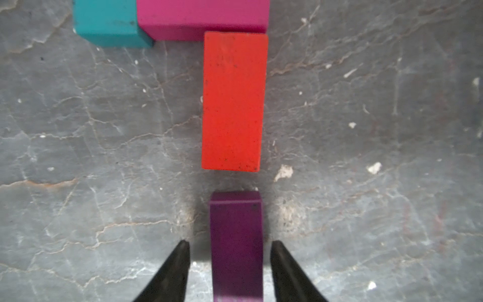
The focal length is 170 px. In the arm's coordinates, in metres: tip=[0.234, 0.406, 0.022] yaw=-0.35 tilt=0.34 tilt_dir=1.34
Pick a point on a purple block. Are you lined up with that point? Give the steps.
Purple block: pixel (235, 235)
Going straight down, the gripper lands at: (235, 247)
Offset right in the picture: about 0.000 m
Offset up in the picture: about 0.011 m
Picture right, in the arm's axes = (cos(yaw), sin(yaw)) = (cos(-0.35), sin(-0.35)) = (0.939, -0.343)
Picture up, in the arm's axes = (-sin(yaw), cos(yaw)) = (0.343, 0.939)
Move = offset right * picture right + offset up * picture up = 0.000 * (0.939, -0.343) + 0.011 * (0.343, 0.939) = (0.004, 0.010) m
Goal = tip + move = (0.234, 0.406) + (0.004, 0.010) = (0.238, 0.416) m
Distance to move = sqrt(0.004^2 + 0.010^2) = 0.011 m
Lined up (within 0.02 m)? 0.011 < 0.02, so yes
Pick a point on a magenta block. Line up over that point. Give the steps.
Magenta block: pixel (201, 18)
Going straight down, the gripper lands at: (235, 247)
Offset right in the picture: about -0.016 m
Offset up in the picture: about 0.108 m
Picture right, in the arm's axes = (cos(yaw), sin(yaw)) = (cos(-0.35), sin(-0.35)) = (0.939, -0.343)
Picture up, in the arm's axes = (-sin(yaw), cos(yaw)) = (0.343, 0.939)
Move = offset right * picture right + offset up * picture up = -0.016 * (0.939, -0.343) + 0.108 * (0.343, 0.939) = (0.022, 0.107) m
Goal = tip + move = (0.234, 0.406) + (0.022, 0.107) = (0.256, 0.513) m
Distance to move = sqrt(0.022^2 + 0.107^2) = 0.109 m
Lined up before the move (within 0.02 m)? 0.109 >= 0.02, so no
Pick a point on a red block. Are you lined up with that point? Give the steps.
Red block: pixel (232, 102)
Going straight down, the gripper lands at: (235, 247)
Offset right in the picture: about -0.001 m
Offset up in the picture: about 0.074 m
Picture right, in the arm's axes = (cos(yaw), sin(yaw)) = (cos(-0.35), sin(-0.35)) = (0.939, -0.343)
Picture up, in the arm's axes = (-sin(yaw), cos(yaw)) = (0.343, 0.939)
Move = offset right * picture right + offset up * picture up = -0.001 * (0.939, -0.343) + 0.074 * (0.343, 0.939) = (0.024, 0.070) m
Goal = tip + move = (0.234, 0.406) + (0.024, 0.070) = (0.258, 0.476) m
Distance to move = sqrt(0.024^2 + 0.070^2) = 0.074 m
Lined up (within 0.02 m)? 0.074 >= 0.02, so no
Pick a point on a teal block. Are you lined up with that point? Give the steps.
Teal block: pixel (109, 23)
Going straight down, the gripper lands at: (235, 247)
Offset right in the picture: about -0.058 m
Offset up in the picture: about 0.107 m
Picture right, in the arm's axes = (cos(yaw), sin(yaw)) = (cos(-0.35), sin(-0.35)) = (0.939, -0.343)
Picture up, in the arm's axes = (-sin(yaw), cos(yaw)) = (0.343, 0.939)
Move = offset right * picture right + offset up * picture up = -0.058 * (0.939, -0.343) + 0.107 * (0.343, 0.939) = (-0.018, 0.120) m
Goal = tip + move = (0.234, 0.406) + (-0.018, 0.120) = (0.216, 0.526) m
Distance to move = sqrt((-0.018)^2 + 0.120^2) = 0.121 m
Lined up (within 0.02 m)? 0.121 >= 0.02, so no
